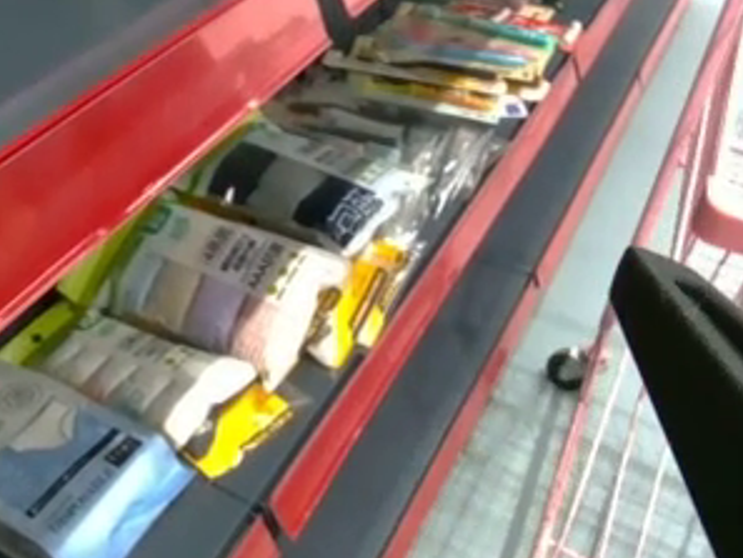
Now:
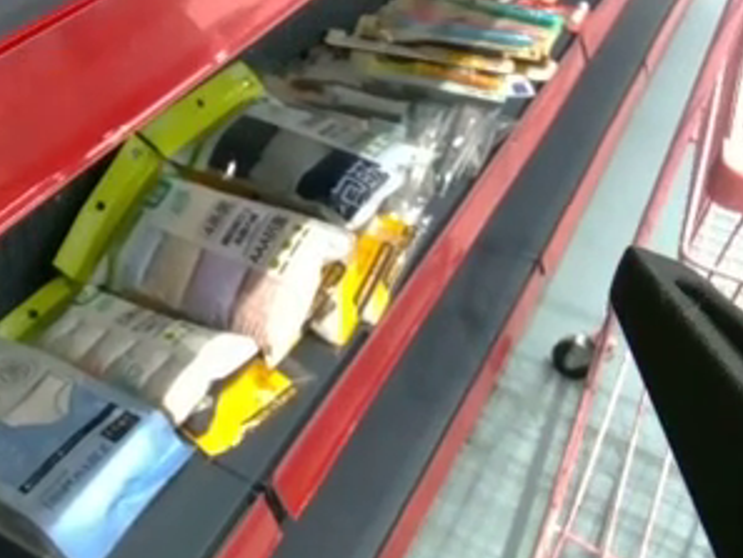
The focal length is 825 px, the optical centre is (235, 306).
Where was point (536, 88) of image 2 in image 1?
[529, 109]
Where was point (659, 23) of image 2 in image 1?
[654, 33]
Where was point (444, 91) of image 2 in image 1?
[438, 113]
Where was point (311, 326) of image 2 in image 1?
[307, 350]
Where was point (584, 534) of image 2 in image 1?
[578, 546]
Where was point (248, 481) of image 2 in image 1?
[247, 503]
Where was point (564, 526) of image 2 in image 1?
[558, 539]
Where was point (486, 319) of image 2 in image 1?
[481, 332]
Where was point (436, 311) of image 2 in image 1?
[432, 326]
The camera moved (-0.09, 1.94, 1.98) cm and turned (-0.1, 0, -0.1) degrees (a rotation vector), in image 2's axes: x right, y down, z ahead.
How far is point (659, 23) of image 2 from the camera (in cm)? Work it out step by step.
In image 1: (654, 33)
Lens distortion: small
Without the rotation = (654, 33) rotated by (0.1, 0, 0.1) degrees = (655, 32)
Disparity in y = 32 - 23 = 9 px, too small to triangulate
Depth by eye ~ 190.2 cm
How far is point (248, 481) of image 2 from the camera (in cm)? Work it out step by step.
In image 1: (247, 503)
Lens distortion: small
Without the rotation = (247, 503) rotated by (0.1, 0, 0.1) degrees = (247, 501)
Disparity in y = 501 - 481 = 20 px
Pixels from centre = 501 - 306 = 195 px
Depth = (focal length * move down - pixels from centre * move ahead) / disparity = (825 * 1.94 - 195 * 1.98) / 20 = (1600.5 - 386.1) / 20 = 1214.4 / 20 = 60.7 cm
